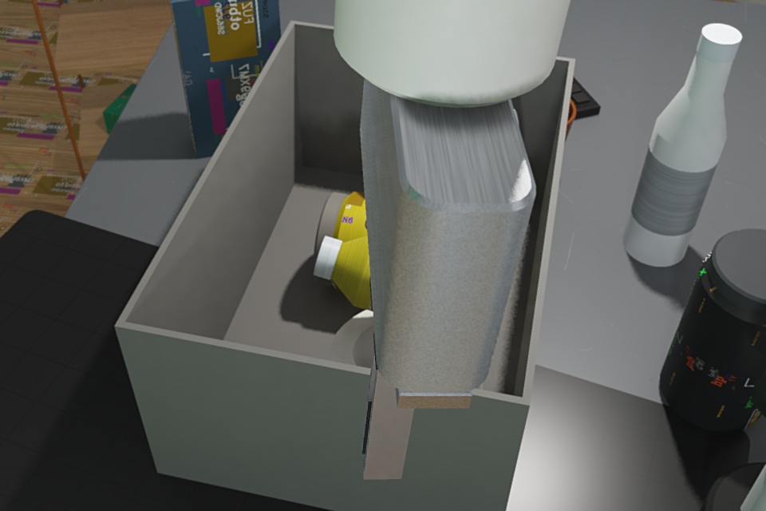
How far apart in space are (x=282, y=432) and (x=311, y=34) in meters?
0.391

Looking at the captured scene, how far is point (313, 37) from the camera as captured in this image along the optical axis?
0.826m

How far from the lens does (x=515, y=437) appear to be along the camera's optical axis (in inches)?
21.60

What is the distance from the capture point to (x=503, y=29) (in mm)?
184

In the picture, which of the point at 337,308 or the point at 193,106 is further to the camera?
the point at 193,106

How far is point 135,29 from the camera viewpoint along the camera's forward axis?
199.6 cm

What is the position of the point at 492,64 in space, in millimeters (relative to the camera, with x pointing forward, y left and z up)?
(189, -23, 40)

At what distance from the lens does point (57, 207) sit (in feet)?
7.452

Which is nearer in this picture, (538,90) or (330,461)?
(330,461)

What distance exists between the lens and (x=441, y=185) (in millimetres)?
179

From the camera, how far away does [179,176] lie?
3.043 ft

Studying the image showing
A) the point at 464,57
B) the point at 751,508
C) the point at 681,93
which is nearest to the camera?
the point at 464,57

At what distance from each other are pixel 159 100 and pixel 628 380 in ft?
1.981

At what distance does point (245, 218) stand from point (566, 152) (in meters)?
0.381

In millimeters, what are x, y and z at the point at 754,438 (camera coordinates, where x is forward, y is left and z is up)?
(712, -295, -146)

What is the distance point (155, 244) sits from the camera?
2.808 ft

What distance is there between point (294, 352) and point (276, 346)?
0.017 metres
